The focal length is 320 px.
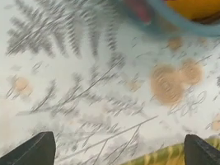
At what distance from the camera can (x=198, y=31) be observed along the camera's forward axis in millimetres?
275

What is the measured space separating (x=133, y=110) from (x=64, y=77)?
0.246ft

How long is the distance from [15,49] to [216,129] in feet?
0.759

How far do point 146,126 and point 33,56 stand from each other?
125 millimetres

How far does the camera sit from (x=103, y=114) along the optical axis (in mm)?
297

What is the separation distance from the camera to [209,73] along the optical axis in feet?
1.245

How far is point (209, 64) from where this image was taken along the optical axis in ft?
1.258

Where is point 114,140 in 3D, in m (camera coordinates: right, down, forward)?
(0.004, 0.053, 0.295)

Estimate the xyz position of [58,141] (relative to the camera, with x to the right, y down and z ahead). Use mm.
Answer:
(-43, 50, 270)

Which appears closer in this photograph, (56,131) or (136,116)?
(56,131)

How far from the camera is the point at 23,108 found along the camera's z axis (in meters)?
0.264

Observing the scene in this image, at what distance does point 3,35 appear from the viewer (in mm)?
275

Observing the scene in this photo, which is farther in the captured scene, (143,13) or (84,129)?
(143,13)

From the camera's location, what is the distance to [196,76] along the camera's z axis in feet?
1.209

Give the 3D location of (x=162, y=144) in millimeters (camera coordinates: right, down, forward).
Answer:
(53, 62, 319)

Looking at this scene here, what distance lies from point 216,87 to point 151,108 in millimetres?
103

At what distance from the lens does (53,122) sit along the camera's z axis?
0.273 m

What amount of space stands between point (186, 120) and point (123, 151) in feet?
0.286

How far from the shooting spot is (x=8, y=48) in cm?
27.3

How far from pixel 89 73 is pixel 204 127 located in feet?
0.477

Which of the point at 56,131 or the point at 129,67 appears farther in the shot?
the point at 129,67
